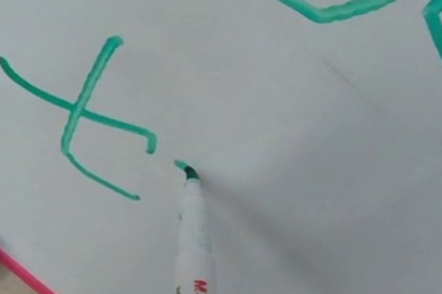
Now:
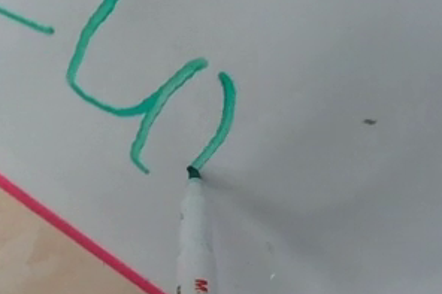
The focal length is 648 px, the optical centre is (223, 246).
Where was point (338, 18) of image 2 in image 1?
[392, 223]
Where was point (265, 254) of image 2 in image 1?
out of view
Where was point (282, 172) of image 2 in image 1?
out of view
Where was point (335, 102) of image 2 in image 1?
[382, 282]
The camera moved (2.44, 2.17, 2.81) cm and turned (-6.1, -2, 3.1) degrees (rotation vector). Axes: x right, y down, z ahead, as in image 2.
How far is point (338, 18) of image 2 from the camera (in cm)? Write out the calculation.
Same point in image 1: (392, 223)
Lens distortion: small
Corrected for the turn = (392, 223) rotated by (6.1, 2, -3.1) degrees = (415, 143)
Disparity in y = 143 - 18 = 125 px
Pixels from centre = 143 - 246 = -103 px
Depth = (focal length · move down - pixels from centre · move ahead) / disparity = (648 · 2.17 - (-103) · 2.81) / 125 = (1406.16 - (-289.43)) / 125 = 1695.59 / 125 = 13.6 cm
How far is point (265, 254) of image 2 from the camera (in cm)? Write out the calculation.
Same point in image 1: out of view, so can't triangulate
Depth ≈ 19.8 cm
